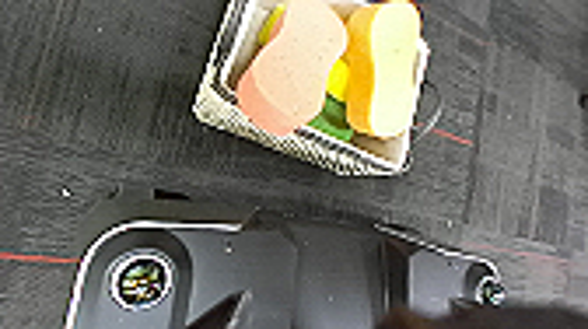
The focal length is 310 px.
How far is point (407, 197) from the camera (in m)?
0.844
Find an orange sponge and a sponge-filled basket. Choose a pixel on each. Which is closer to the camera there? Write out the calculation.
Orange sponge: at (281, 82), depth ≈ 42.4 cm
Sponge-filled basket: at (344, 159), depth ≈ 59.9 cm
Compare the depths: 42.4 < 59.9
Closer to the camera: orange sponge
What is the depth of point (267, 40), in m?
0.547
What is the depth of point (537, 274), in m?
1.094
